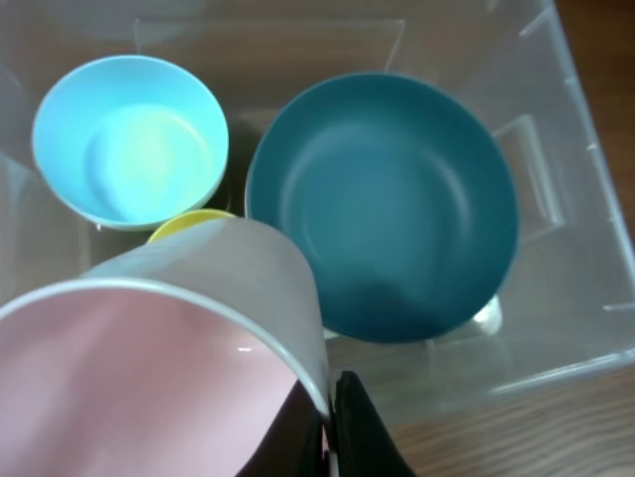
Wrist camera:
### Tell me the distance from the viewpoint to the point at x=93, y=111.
That's 12.1 inches.

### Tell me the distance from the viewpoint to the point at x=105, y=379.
That's 4.9 inches.

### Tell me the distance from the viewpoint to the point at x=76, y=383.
That's 4.5 inches.

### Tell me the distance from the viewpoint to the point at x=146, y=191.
That's 12.5 inches.

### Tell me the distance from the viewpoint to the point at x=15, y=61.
That's 10.9 inches.

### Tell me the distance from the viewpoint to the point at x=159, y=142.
That's 12.9 inches.

